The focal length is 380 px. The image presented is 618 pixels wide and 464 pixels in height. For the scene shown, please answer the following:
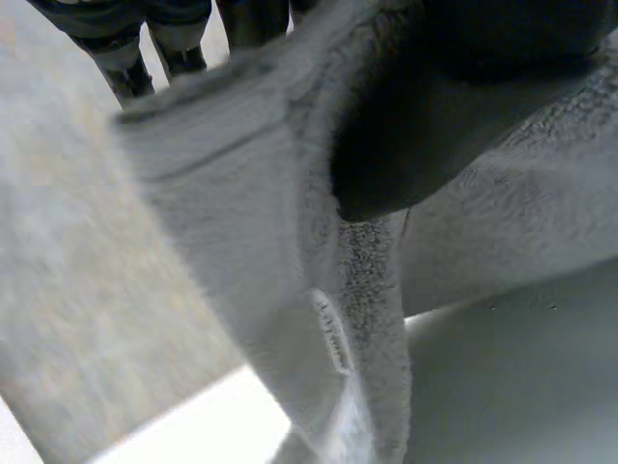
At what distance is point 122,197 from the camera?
566 millimetres

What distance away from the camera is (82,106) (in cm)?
55.1

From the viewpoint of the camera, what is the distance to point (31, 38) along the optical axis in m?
0.531

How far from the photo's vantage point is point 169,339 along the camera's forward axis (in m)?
0.586

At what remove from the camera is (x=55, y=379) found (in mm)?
537

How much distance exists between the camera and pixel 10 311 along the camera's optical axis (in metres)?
0.520

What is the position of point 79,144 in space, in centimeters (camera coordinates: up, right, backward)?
(13.2, -33.6, -54.9)

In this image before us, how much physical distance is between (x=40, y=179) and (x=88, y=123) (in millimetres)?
105

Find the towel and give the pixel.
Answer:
(252, 222)

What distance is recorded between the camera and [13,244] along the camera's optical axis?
20.55 inches

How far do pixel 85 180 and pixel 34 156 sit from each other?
2.81 inches

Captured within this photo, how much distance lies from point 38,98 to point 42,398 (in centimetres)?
42.6

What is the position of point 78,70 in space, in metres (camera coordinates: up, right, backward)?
(0.242, -0.338, -0.549)

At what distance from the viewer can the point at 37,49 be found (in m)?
0.533

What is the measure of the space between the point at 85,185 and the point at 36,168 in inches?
2.57
